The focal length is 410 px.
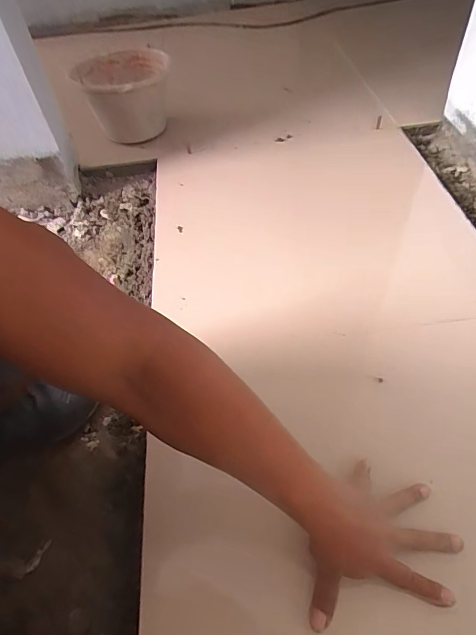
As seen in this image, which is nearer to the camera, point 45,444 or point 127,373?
point 127,373

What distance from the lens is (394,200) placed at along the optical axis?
3.062ft

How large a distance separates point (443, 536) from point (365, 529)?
0.362 feet

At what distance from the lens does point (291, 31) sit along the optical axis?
4.499 feet

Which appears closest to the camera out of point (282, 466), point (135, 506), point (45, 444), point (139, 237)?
point (282, 466)

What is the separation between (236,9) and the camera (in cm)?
139.7

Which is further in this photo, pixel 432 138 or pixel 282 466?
pixel 432 138

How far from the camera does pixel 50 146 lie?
2.666 ft

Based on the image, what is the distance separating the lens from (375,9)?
1507mm

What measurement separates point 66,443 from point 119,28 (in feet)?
4.831

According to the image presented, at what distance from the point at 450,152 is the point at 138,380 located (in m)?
0.977

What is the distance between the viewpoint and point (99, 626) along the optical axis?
1.489 feet

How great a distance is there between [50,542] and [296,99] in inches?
47.36

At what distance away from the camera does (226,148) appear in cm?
99.0

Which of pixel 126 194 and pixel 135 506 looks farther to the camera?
pixel 126 194

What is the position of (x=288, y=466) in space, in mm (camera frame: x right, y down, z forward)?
(43, 126, 345)

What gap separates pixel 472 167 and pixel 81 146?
903 mm

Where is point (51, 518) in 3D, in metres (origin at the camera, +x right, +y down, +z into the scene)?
(-0.247, 0.266, 0.538)

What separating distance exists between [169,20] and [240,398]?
1.536 metres

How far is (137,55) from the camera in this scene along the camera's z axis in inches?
38.57

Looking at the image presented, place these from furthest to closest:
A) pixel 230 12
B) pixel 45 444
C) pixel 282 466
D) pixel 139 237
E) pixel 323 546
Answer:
pixel 230 12
pixel 139 237
pixel 45 444
pixel 323 546
pixel 282 466

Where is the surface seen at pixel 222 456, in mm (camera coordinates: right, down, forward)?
(-12, 114, 336)

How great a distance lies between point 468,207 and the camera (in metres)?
0.827
